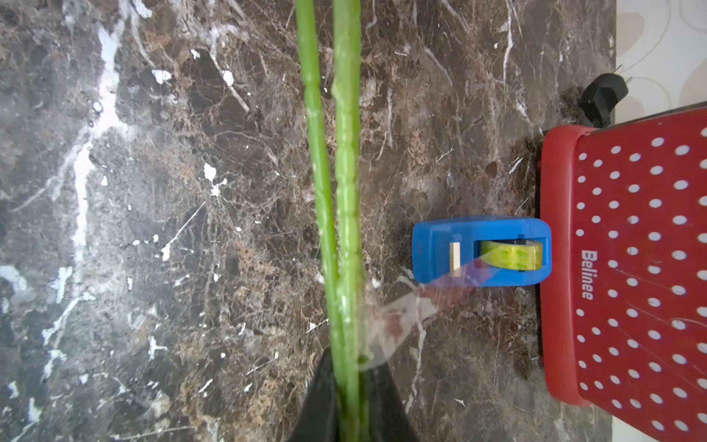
<question>Any idea how far the small yellowish roll seen at (513, 255) is from the metal cutter seen at (454, 255)?
A) 22 millimeters B) 48 millimeters</question>
<answer>B</answer>
<question>Camera-to-small yellowish roll seen at (513, 255) range?
A) 194 millimeters B) 90 millimeters</question>
<answer>A</answer>
<question>Give me the range from the camera to the metal cutter seen at (454, 255).
A) 274 millimeters B) 189 millimeters</question>
<answer>B</answer>
<question>What's the camera depth reading for point (116, 42)?
A) 37 millimeters B) 95 millimeters C) 59 millimeters D) 153 millimeters</question>
<answer>D</answer>
<question>Find the difference in distance from the camera, point (478, 41) versus point (644, 148).
A) 96 millimeters B) 53 millimeters C) 173 millimeters</question>
<answer>B</answer>
<question>Depth check: is point (436, 420) in front of point (245, 61) from the camera's point of view?
A) No B) Yes</question>
<answer>A</answer>
